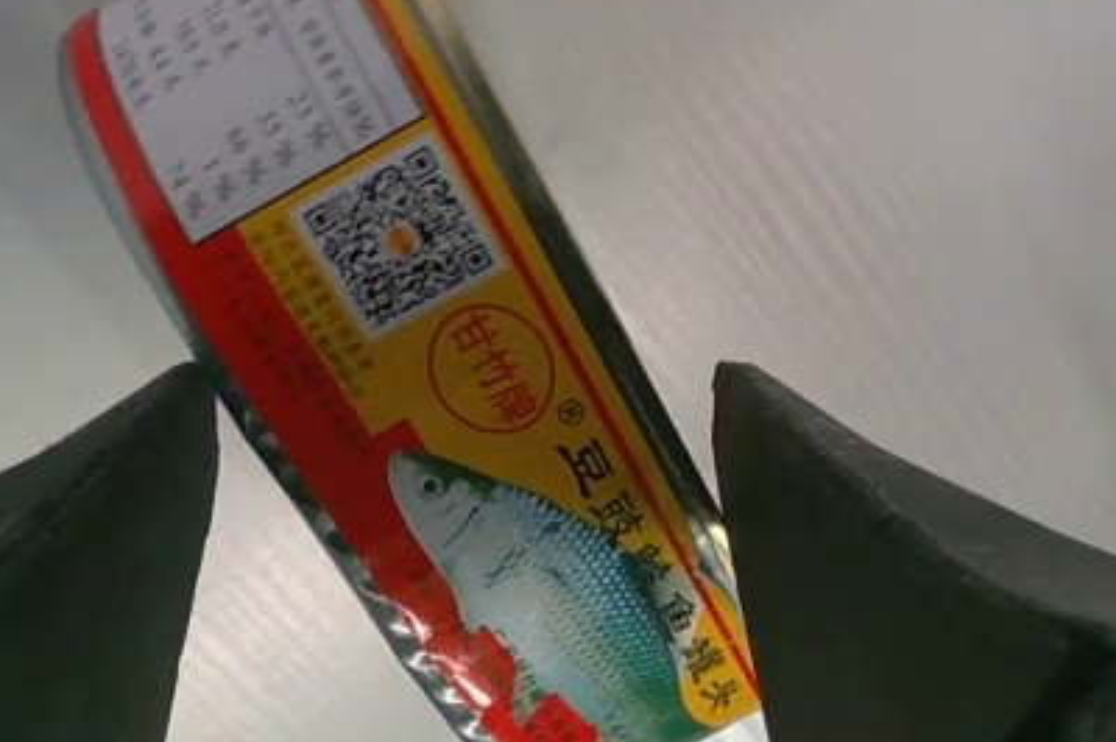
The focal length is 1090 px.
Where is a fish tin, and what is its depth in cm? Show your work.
Location: (322, 191)
Edges: (254, 445), (585, 265)
Span in pixels = sqrt((585 - 254)^2 + (445 - 265)^2) = 377 px
True span ≈ 4.4 cm
Distance = focal length * true span / span in pixels = 1090 * 4.4 / 377 = 12.7 cm
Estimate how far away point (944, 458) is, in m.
0.223
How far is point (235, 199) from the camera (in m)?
0.121
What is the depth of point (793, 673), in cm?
11.3
